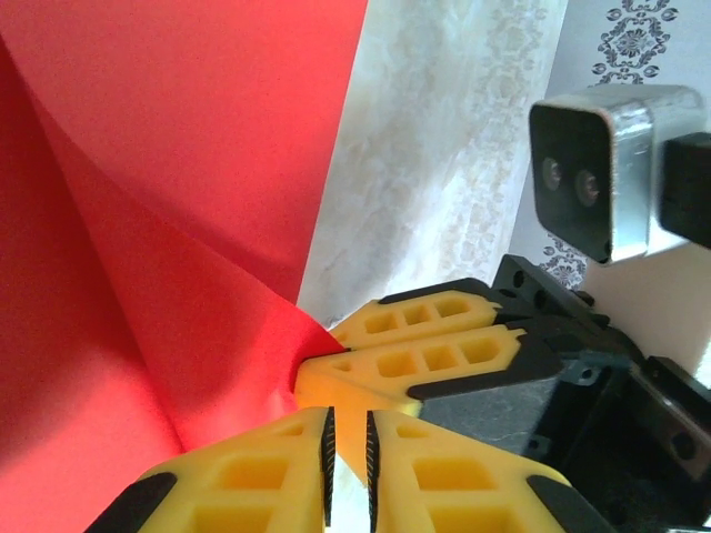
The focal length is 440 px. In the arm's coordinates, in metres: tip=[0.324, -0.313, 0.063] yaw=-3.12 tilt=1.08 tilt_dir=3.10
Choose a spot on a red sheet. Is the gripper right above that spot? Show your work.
Red sheet: pixel (157, 338)
Spot straight below the gripper: (216, 369)
Gap right in the picture ≈ -0.011 m
Gap up in the picture ≈ 0.015 m
Picture right, in the arm's axes = (cos(yaw), sin(yaw)) = (cos(-3.12), sin(-3.12)) = (-1.000, -0.022)
Picture up, in the arm's axes = (-sin(yaw), cos(yaw)) = (0.022, -1.000)
Move = gap right · picture right + gap up · picture up = -0.011 · (-1.000, -0.022) + 0.015 · (0.022, -1.000) = (0.011, -0.015) m
New position = tip + move = (0.324, -0.313) + (0.011, -0.015) = (0.335, -0.328) m
Distance to move = √(0.011² + (-0.015)²) = 0.019 m
Lined up (within 0.02 m)? 0.019 < 0.02, so yes
